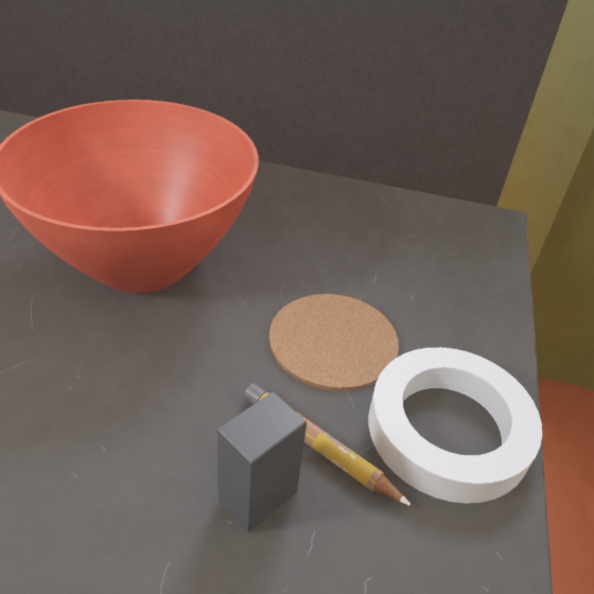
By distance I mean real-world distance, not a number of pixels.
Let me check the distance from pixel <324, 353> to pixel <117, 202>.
24.8 cm

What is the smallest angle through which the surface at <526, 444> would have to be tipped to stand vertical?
90 deg

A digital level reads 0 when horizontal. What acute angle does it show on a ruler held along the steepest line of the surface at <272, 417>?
0 deg

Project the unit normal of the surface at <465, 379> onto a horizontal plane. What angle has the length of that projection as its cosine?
0 deg

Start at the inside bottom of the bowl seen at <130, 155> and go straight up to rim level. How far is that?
10.2 cm

